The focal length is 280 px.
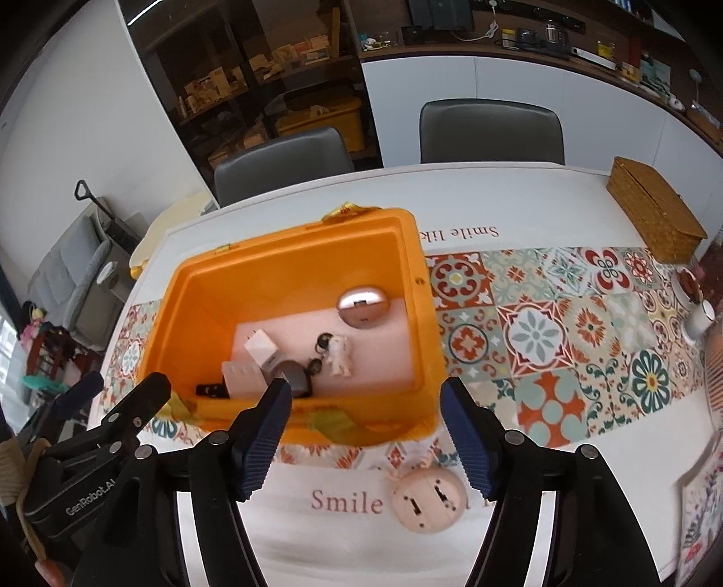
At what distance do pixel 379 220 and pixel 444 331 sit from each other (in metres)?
0.161

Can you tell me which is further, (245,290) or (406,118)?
(406,118)

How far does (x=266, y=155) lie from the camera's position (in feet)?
1.924

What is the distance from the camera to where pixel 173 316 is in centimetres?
26.8

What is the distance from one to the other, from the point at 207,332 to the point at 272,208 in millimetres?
367

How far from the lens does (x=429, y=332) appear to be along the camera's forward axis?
18.3cm

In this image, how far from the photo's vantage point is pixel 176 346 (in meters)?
0.266

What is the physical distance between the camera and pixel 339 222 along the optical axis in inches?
10.39

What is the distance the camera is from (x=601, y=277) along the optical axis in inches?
12.70

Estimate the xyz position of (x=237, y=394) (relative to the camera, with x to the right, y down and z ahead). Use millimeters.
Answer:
(-141, 92, 274)

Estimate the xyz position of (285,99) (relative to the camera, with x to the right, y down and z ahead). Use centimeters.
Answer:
(-40.6, -106.8, 105.9)

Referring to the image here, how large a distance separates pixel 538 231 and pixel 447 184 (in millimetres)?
210

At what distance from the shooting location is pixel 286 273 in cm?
30.9

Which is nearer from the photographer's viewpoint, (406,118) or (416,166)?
(416,166)

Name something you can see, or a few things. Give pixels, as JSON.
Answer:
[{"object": "wicker box", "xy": [655, 208]}, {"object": "white mug", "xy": [698, 323]}]

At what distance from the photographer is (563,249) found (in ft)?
1.202

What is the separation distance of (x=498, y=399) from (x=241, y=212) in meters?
0.667

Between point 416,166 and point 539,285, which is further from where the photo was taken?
point 416,166
